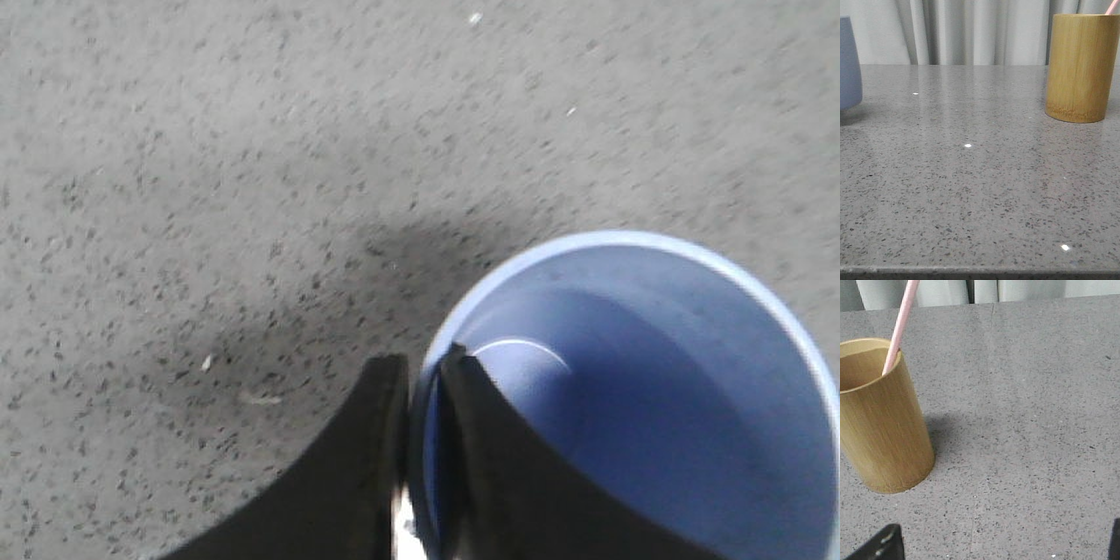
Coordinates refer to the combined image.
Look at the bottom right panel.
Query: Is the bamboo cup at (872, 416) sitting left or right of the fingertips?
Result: left
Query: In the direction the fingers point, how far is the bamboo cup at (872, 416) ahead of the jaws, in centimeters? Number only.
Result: 18.2
